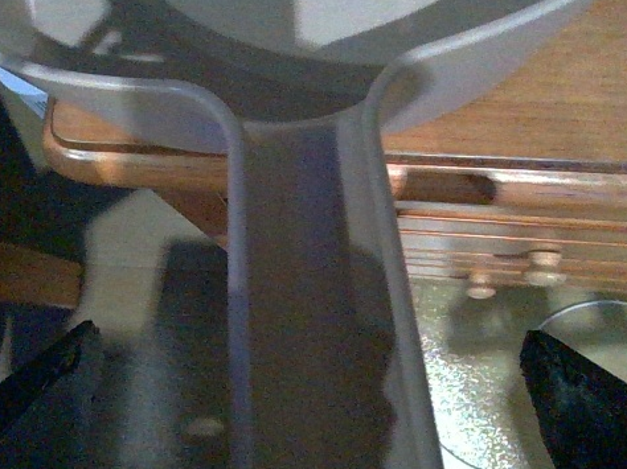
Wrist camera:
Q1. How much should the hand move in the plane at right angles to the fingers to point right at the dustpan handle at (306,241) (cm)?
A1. 0 to the left; 2 up

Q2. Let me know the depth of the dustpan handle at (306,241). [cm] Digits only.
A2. 10

